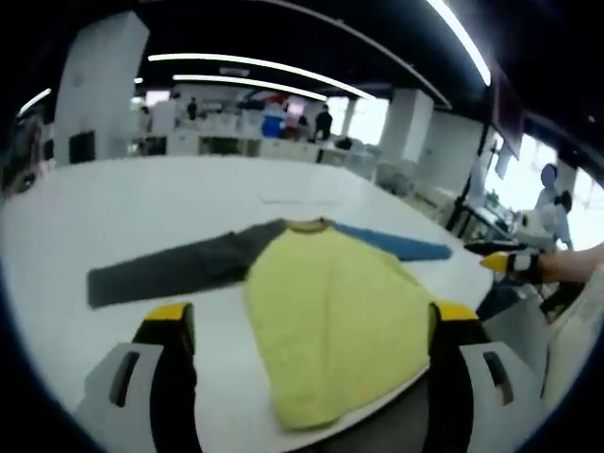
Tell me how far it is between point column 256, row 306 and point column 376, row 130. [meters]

They're about 6.73 m apart.

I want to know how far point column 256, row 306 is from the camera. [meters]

About 0.26 m from the camera.

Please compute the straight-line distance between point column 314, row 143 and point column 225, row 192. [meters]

Around 2.34 m, point to point.

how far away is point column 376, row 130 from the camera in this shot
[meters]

I'd say 5.84 m.

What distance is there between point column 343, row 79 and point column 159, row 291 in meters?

Straight line: 6.43 m.

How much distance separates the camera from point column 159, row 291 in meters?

I'd say 0.22 m.

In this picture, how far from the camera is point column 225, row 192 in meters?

It's roughly 0.60 m from the lens.

